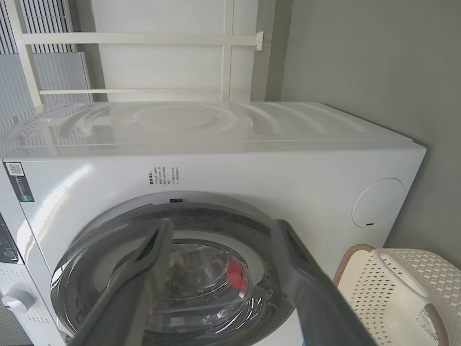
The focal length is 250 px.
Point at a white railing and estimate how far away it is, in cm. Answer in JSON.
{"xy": [225, 39], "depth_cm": 97.9}
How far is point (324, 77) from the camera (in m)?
0.74
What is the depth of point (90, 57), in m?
0.96
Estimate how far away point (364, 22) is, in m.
0.57
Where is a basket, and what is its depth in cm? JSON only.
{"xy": [431, 298], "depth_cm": 30.7}
